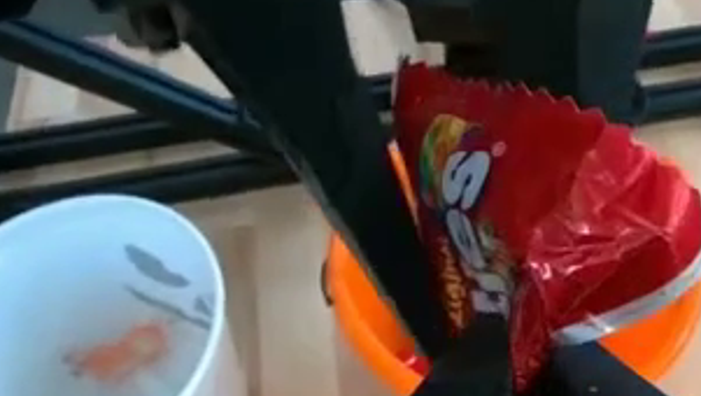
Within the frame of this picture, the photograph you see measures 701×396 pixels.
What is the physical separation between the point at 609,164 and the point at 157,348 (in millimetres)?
408

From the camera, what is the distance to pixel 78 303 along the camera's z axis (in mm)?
447

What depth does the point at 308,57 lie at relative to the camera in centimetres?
10.7

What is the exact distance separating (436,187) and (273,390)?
1.194ft

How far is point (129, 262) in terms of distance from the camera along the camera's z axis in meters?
0.44

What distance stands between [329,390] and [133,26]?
14.30 inches

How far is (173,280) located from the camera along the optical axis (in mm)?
440

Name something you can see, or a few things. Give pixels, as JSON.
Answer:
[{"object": "orange pumpkin bucket", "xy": [660, 320]}]

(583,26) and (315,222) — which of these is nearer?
(583,26)

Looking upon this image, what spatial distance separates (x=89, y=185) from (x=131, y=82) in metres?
0.12

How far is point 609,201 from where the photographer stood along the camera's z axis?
0.09 metres

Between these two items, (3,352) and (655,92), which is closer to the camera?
(3,352)

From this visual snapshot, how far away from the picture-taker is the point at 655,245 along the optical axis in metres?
0.09

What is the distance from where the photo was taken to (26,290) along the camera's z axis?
0.42m

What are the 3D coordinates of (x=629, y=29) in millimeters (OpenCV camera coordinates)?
(44, -27, 116)

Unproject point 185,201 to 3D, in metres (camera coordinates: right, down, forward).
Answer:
(-0.111, 0.003, 0.551)

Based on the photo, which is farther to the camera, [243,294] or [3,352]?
[243,294]

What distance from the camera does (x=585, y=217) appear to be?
9.4cm
